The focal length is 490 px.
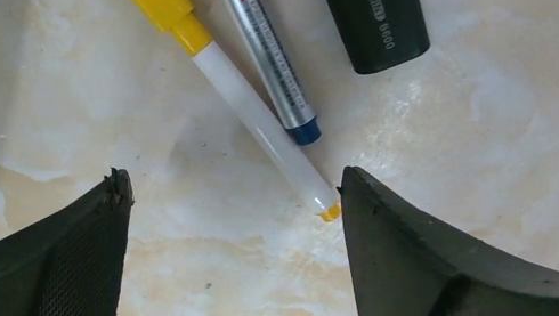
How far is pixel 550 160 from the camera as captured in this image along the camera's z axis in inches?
6.87

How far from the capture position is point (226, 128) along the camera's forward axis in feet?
0.55

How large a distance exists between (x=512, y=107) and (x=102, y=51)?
0.14 metres

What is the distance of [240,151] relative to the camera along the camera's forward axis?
17.0cm

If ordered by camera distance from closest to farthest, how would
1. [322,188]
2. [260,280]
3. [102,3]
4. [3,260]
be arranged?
[3,260], [102,3], [322,188], [260,280]

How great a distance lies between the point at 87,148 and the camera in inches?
6.58

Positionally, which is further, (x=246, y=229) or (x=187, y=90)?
(x=246, y=229)

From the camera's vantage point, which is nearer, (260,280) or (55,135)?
(55,135)

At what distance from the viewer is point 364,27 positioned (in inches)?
5.63

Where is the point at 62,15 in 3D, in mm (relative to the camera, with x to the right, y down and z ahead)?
(-70, -46, 150)

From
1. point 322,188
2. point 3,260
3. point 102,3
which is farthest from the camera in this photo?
point 322,188

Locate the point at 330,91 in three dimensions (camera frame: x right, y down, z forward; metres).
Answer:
(0.016, -0.022, 0.163)

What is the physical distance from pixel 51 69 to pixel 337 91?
9.5 centimetres

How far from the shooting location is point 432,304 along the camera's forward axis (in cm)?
8.3

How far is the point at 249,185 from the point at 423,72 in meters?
0.07

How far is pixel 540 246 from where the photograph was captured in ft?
0.61

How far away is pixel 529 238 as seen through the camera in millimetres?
186

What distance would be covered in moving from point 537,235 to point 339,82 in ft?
0.30

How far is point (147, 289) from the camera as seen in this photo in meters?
0.19

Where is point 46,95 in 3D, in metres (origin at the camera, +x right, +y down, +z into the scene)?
(-0.079, -0.021, 0.159)

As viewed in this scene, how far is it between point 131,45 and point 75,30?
19 millimetres
